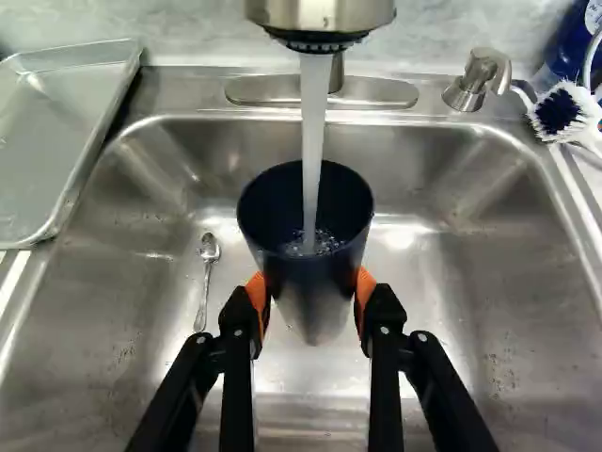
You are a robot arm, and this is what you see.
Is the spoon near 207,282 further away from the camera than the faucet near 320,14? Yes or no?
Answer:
yes
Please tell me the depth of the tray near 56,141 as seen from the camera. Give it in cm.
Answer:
26.4
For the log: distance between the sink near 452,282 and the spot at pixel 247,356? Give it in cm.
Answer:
39.4
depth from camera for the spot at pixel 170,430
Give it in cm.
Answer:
8.3
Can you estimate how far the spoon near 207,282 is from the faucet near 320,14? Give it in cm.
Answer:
41.7
